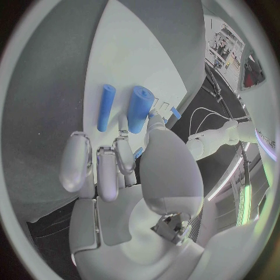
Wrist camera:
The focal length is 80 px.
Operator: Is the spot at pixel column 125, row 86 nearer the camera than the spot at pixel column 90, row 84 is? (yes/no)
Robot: no
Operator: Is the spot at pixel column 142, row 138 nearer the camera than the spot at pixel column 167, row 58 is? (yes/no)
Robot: no
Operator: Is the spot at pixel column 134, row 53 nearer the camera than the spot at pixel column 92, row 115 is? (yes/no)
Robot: yes
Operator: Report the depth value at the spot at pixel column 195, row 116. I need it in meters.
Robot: 0.611 m
